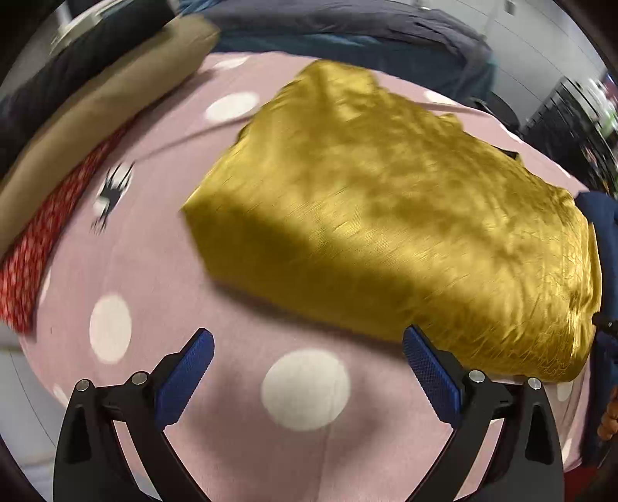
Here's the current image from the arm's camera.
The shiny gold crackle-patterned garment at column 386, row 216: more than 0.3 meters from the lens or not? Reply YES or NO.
NO
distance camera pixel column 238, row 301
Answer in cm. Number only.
18.8
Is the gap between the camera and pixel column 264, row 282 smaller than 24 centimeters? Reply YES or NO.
YES
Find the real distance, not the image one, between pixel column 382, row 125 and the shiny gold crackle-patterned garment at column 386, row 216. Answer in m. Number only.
0.090
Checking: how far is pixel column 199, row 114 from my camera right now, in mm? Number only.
260
